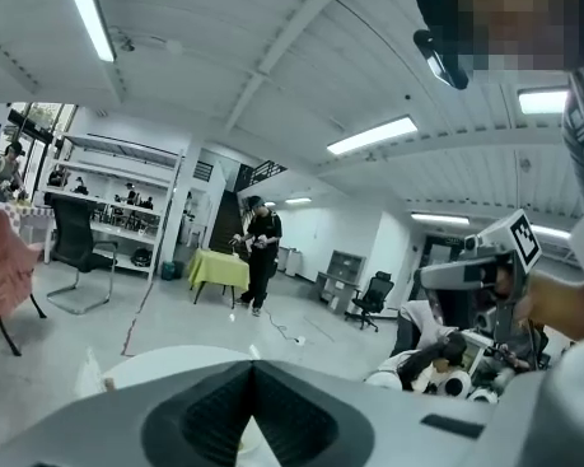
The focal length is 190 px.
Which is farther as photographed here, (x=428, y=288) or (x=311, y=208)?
(x=311, y=208)

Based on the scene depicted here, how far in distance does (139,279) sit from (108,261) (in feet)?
3.387

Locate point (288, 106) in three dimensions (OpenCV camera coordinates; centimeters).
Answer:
(0.7, -171.1, 245.1)

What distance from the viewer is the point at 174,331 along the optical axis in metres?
1.325

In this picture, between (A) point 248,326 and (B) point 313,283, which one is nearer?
(A) point 248,326

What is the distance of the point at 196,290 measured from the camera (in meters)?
2.455

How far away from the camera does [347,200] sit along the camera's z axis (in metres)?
4.633

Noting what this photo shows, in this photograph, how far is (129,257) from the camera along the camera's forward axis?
2.247 m

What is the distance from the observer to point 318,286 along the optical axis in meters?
4.430

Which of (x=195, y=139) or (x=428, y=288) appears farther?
(x=195, y=139)

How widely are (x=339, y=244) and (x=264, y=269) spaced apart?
2.432 m

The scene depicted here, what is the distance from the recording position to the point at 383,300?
3454 mm

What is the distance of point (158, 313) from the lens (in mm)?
1485

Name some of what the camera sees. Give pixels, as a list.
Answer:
- table [160,363]

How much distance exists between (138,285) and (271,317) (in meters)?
1.860

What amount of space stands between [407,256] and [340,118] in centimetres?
371.5

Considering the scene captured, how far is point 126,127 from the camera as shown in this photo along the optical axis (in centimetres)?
495.5

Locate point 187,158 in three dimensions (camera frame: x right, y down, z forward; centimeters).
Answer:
(-162.9, -129.2, 280.7)
